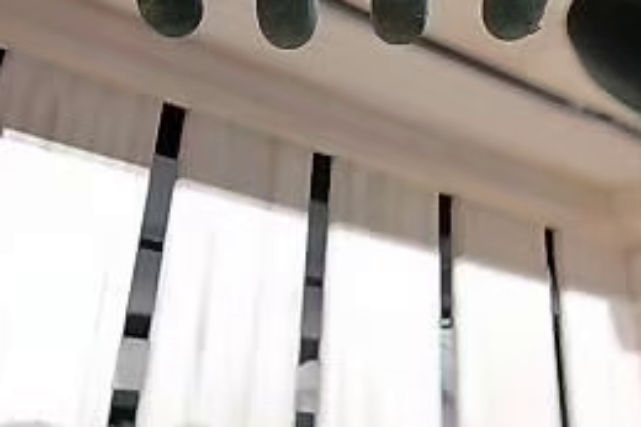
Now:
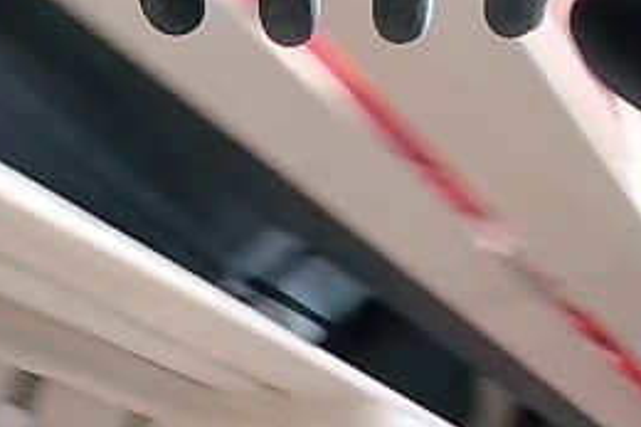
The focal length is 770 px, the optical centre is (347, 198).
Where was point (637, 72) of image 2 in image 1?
on the gripper
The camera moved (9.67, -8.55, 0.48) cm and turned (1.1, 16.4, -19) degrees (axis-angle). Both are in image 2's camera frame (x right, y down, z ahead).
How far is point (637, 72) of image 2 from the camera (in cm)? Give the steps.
In image 1: it moves with the camera, so can't triangulate
Depth ≈ 6.9 cm
